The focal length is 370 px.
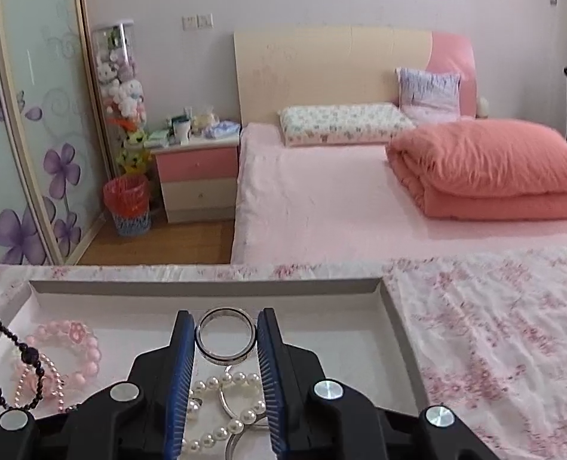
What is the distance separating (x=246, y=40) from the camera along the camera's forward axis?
1.824 meters

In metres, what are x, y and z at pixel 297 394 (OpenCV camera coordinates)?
(0.004, 0.038, 0.080)

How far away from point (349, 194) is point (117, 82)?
1382 millimetres

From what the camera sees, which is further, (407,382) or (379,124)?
(379,124)

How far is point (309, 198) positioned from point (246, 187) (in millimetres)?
250

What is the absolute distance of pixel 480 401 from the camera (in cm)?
21.0

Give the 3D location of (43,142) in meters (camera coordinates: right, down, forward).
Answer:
(-1.077, -0.408, 1.384)

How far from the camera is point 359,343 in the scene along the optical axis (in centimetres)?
26.9

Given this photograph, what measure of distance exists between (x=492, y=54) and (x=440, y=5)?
0.491 metres

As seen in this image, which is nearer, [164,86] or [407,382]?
[407,382]

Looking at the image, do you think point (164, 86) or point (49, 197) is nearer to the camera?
point (49, 197)

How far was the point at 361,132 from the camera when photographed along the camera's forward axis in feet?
5.390

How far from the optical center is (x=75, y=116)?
5.538 ft

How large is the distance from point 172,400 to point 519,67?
111.15 inches

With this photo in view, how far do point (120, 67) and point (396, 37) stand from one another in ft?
5.095

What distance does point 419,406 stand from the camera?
0.192 metres

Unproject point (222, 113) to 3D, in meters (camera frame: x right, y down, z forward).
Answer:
(-0.344, -0.683, 2.063)

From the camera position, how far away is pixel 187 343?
9.9 centimetres

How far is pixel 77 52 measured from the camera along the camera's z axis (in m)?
1.670

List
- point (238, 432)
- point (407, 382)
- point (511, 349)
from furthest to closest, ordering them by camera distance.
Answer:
point (511, 349)
point (407, 382)
point (238, 432)

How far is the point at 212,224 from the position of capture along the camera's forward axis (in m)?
1.951

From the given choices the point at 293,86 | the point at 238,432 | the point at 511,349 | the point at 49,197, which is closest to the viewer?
the point at 238,432

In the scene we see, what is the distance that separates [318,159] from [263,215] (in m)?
0.509
